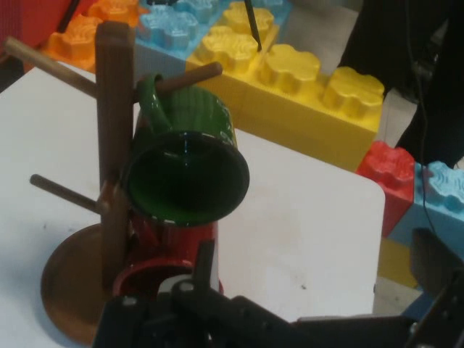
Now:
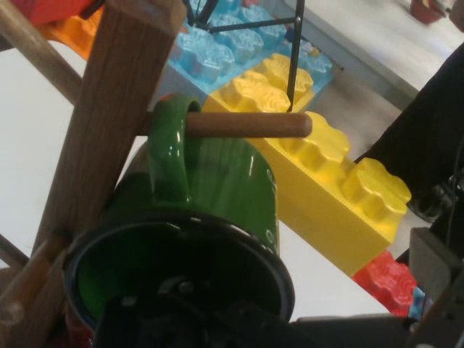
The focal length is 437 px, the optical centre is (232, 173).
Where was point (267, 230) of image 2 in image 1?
[221, 132]
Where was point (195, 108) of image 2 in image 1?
[160, 78]
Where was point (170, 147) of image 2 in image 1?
[152, 103]
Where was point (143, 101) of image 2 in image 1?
[130, 84]
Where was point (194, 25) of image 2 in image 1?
[153, 3]
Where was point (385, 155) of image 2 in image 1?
[352, 60]
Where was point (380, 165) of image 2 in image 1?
[350, 70]
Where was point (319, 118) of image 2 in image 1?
[286, 48]
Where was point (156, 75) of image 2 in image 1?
[131, 69]
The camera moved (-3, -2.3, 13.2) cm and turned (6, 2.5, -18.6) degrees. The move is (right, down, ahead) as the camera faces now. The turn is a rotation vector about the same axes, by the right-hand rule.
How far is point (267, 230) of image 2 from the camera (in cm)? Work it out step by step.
Same point in image 1: (221, 132)
Lens distortion: small
Corrected for the turn = (221, 132) rotated by (-6, -2.5, 18.6) degrees = (209, 173)
Shift in x = 209 − 267 = -58 px
Pixels from centre = 209 − 232 = -23 px
Depth = (focal length × move right − pixels from centre × move ahead) / shift = (437 × (-3) − (-23) × 13.2) / (-58) = (-1311 − (-303.6)) / (-58) = -1007.4 / (-58) = 17.4 cm
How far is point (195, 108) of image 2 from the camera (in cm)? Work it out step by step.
Same point in image 1: (160, 78)
Lens distortion: small
Corrected for the turn = (160, 78) rotated by (-6, -2.5, 18.6) degrees = (169, 103)
Shift in x = 169 − 195 = -26 px
Pixels from centre = 169 − 232 = -63 px
Depth = (focal length × move right − pixels from centre × move ahead) / shift = (437 × (-3) − (-63) × 13.2) / (-26) = (-1311 − (-831.6)) / (-26) = -479.4 / (-26) = 18.4 cm
